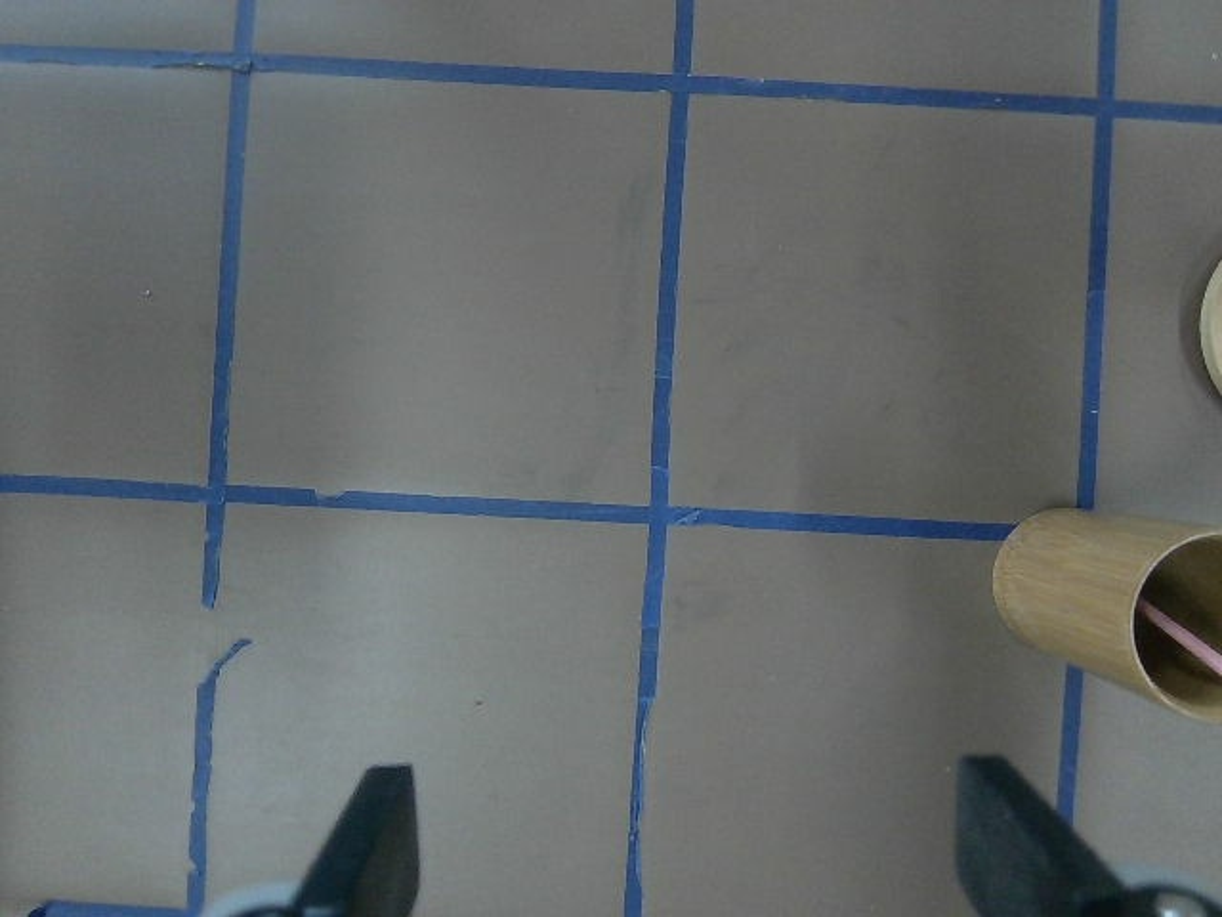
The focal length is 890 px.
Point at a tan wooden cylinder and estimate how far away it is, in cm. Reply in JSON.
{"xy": [1072, 572], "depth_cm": 41.4}
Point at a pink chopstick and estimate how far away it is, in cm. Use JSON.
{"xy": [1177, 631], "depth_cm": 40.2}
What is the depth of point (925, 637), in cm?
49.3
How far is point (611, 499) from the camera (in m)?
0.492
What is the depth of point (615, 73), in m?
0.488
